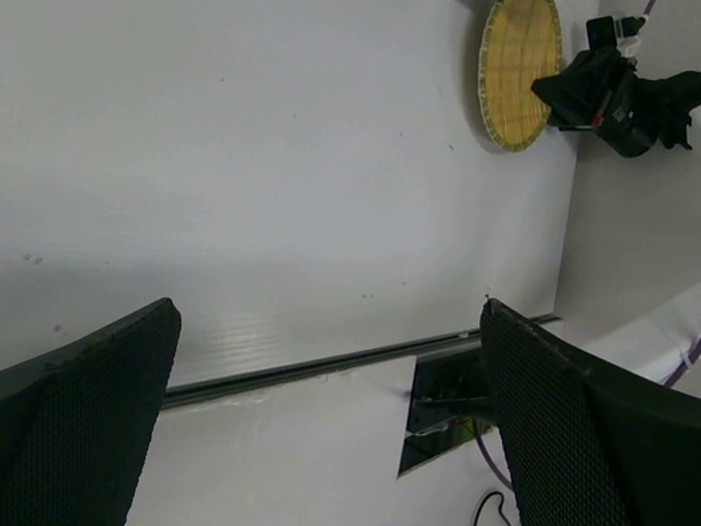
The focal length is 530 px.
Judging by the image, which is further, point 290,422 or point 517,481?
point 290,422

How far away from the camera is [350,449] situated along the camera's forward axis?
469 mm

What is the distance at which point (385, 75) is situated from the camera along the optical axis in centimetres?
42.8

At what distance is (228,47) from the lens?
320mm

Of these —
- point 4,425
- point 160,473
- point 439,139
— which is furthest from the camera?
point 439,139

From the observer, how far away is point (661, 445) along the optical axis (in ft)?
0.202

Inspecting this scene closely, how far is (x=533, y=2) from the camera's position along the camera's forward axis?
550 mm

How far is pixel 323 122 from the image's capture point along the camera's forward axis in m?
0.387

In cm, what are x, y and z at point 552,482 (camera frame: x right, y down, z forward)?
(3.6, 3.9, 9.5)

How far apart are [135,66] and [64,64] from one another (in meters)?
0.037

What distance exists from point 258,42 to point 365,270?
0.664ft

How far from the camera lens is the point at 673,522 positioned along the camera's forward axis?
0.207 feet

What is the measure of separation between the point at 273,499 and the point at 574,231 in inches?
23.85

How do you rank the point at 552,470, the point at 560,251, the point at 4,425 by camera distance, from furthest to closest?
1. the point at 560,251
2. the point at 552,470
3. the point at 4,425

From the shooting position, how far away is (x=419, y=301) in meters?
0.520

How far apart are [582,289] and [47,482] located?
81.3 centimetres

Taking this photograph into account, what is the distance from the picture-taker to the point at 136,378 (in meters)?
0.118

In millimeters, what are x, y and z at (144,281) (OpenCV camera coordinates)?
(-121, 10, 306)

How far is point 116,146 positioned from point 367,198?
21.2cm

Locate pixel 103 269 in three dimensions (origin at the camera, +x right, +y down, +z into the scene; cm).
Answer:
(-13.6, 0.3, 28.8)

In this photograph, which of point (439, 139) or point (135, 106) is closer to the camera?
point (135, 106)

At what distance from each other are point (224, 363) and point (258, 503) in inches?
4.75

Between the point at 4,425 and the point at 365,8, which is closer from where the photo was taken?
the point at 4,425
